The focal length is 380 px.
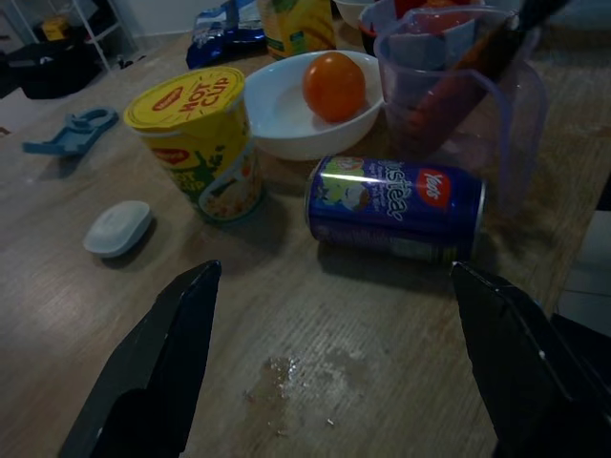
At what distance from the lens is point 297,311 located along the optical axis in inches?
10.32

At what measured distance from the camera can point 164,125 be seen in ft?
0.86

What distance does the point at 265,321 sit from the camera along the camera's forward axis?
26.2cm

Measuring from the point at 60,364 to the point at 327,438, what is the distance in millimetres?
202

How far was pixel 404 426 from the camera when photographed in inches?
7.90

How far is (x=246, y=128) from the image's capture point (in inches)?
11.87

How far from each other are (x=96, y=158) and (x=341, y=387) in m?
0.41

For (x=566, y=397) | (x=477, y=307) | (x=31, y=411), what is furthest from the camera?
(x=31, y=411)

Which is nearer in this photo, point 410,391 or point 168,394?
point 168,394

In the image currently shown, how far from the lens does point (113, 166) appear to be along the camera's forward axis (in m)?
0.45

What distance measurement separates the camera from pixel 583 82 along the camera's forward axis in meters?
0.37

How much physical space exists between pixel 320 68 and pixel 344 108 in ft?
0.15

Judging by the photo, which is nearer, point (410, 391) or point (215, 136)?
point (410, 391)

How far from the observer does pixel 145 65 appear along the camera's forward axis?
66.5 centimetres

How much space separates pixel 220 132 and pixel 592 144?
302 millimetres

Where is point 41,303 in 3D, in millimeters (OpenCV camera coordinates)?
(-223, 63, 318)

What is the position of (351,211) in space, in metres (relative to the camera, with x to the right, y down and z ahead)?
(0.031, -0.012, 0.258)
